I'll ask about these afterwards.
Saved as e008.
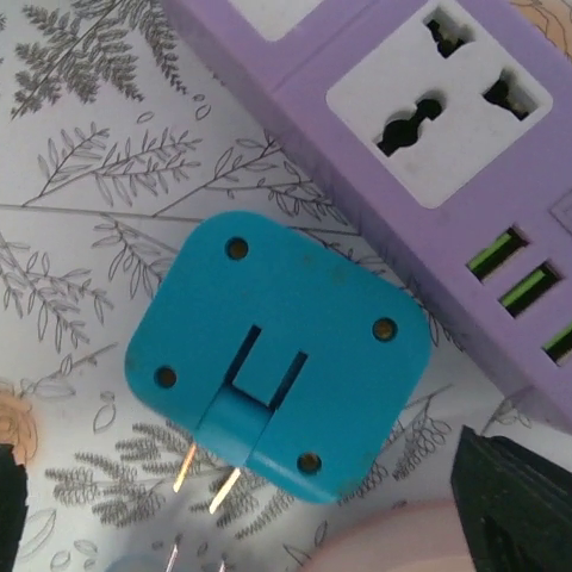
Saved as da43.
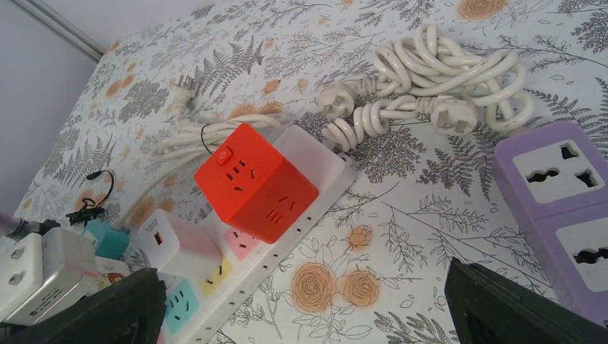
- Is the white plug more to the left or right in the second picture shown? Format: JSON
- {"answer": "left"}
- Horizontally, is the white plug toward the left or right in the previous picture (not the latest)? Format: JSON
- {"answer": "right"}
